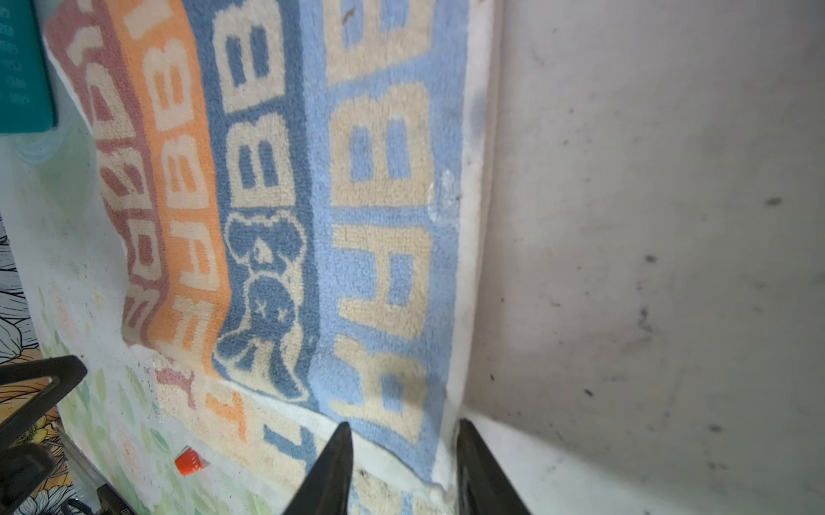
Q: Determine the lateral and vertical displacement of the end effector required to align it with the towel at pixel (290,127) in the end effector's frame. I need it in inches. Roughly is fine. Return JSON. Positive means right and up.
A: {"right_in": -2, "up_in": 3}
